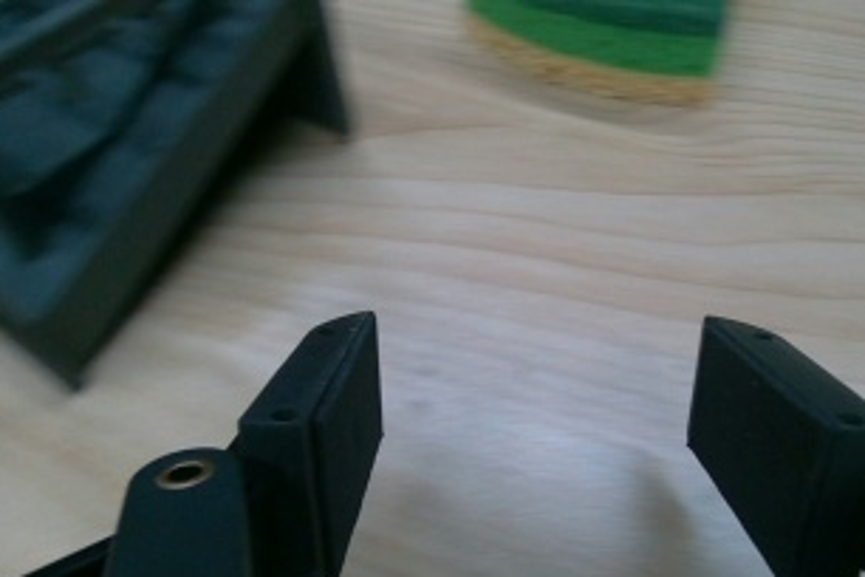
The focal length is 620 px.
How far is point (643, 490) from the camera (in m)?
0.116
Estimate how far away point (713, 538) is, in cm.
11.1
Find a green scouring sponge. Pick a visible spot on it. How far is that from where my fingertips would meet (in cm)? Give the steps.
Where the fingertips would meet: pixel (536, 386), depth ≈ 11.2 cm
Green scouring sponge: pixel (620, 49), depth ≈ 16.4 cm
Ahead = object depth − fingertip depth = 16.4 − 11.2 = 5.2 cm
Right of the fingertips ≈ 2.7 cm
Down from the fingertips ≈ -8.7 cm
Straight-line distance = √(ahead² + right² + down²) = √(5.2² + 2.7² + (-8.7)²) = 10.5 cm
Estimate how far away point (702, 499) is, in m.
0.115
